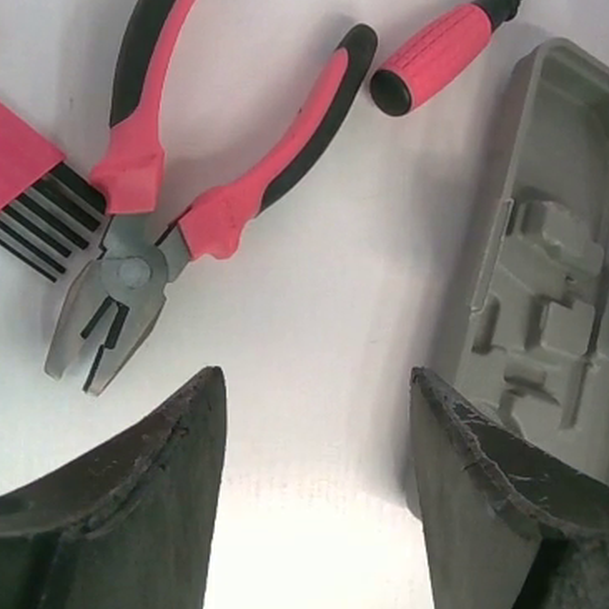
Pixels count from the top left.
Q: If a gripper meant to grasp the leftmost of the screwdriver at pixel (451, 40) or the pliers at pixel (118, 293) in the image slipped onto the other one, which did it end up grasping?
A: the screwdriver
Q: If you swept your eyes down from the top edge of the picture, which of the pliers at pixel (118, 293) or the screwdriver at pixel (451, 40) would you come to first?
A: the screwdriver
Q: If the camera image were mistakenly flipped horizontally, would the screwdriver at pixel (451, 40) appear to the left or right of the gripper?
A: left
